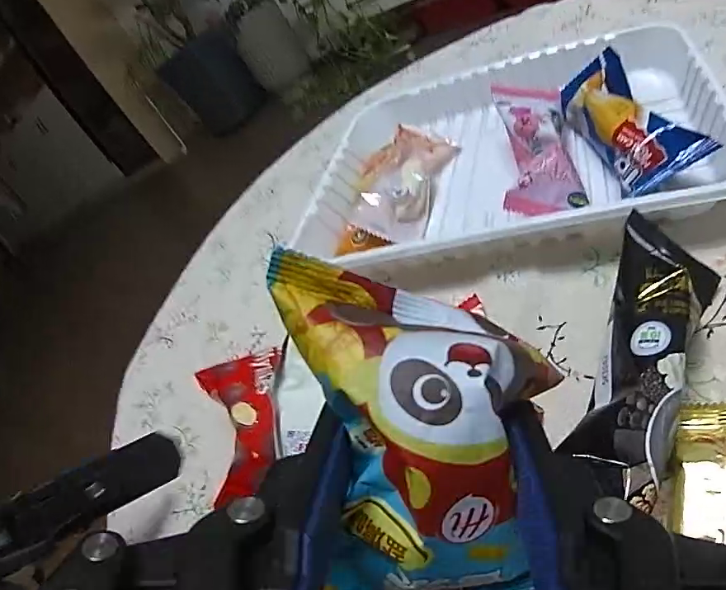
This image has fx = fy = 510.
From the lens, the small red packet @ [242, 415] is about 213 mm away.
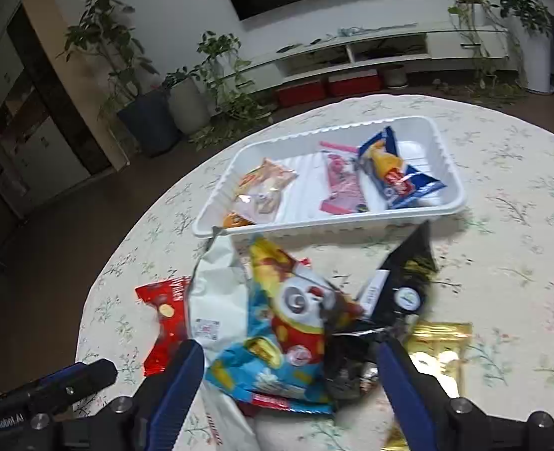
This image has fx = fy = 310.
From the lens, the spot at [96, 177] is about 2997 mm away.
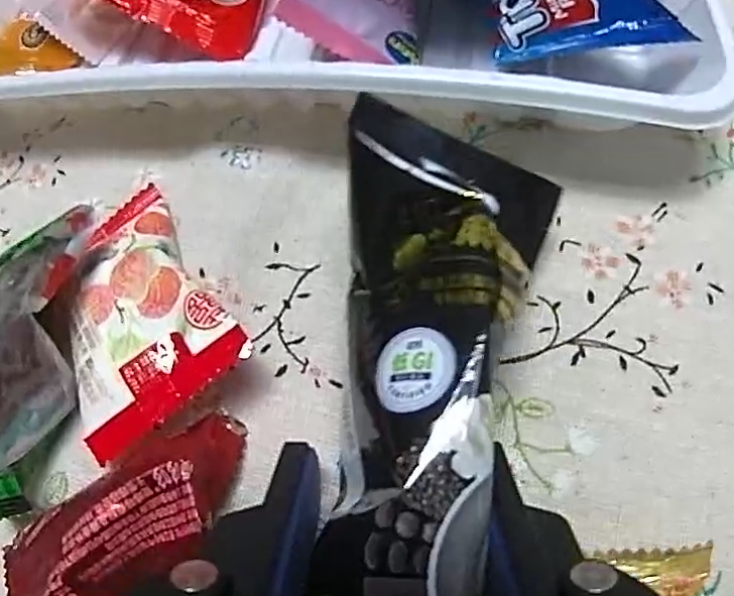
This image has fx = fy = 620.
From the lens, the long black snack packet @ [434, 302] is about 107 mm away.
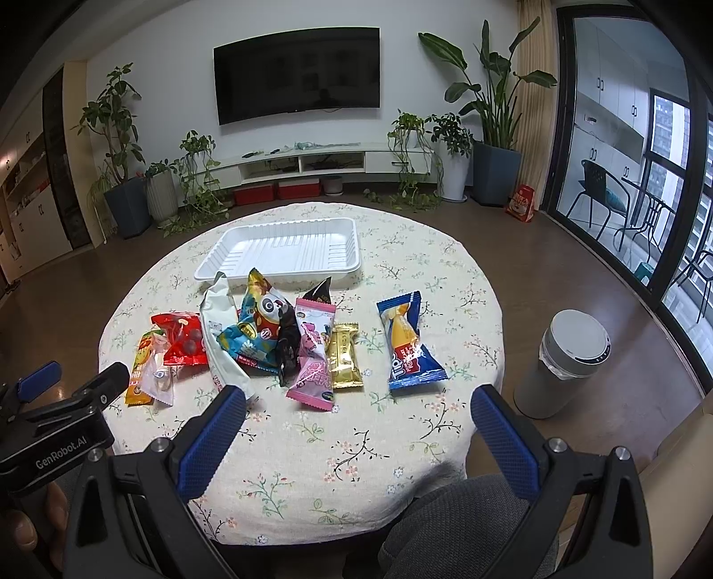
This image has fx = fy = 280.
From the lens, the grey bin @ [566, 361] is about 505 mm away.
